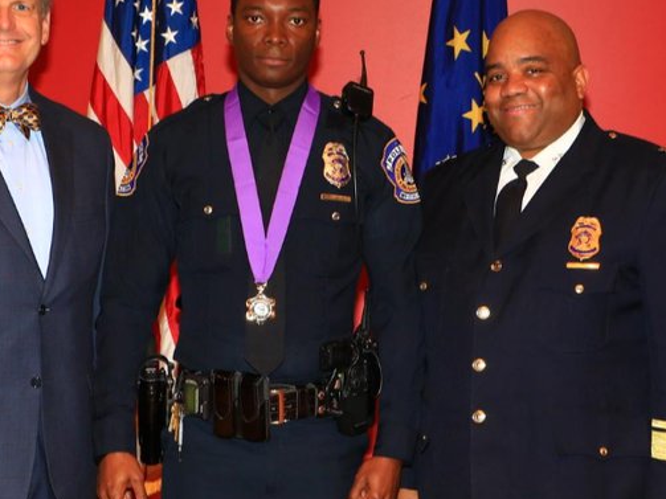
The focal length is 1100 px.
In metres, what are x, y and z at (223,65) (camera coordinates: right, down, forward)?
(-0.43, -0.72, 4.32)

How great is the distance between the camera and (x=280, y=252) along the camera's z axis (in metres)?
2.86

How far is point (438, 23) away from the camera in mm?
3857

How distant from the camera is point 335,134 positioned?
2.99m

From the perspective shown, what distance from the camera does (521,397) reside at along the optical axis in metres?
2.66

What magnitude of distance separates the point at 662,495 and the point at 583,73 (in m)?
1.07

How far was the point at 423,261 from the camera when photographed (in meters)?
2.90

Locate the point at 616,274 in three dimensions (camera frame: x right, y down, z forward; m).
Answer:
(0.67, 0.06, 2.64)

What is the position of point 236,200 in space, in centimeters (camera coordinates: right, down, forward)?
(-25, -13, 290)

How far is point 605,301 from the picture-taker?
2.64 m

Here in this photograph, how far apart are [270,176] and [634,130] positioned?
1891 mm

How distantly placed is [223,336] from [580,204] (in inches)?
37.6

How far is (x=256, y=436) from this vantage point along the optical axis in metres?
2.74

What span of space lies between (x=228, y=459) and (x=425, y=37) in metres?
2.10

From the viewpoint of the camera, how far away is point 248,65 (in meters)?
2.92

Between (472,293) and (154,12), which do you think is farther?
(154,12)

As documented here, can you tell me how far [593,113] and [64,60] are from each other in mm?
2070

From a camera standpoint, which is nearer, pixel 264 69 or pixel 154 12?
pixel 264 69

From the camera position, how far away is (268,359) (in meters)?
2.80

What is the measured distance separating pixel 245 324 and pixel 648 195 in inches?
40.8

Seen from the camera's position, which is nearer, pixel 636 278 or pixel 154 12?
pixel 636 278
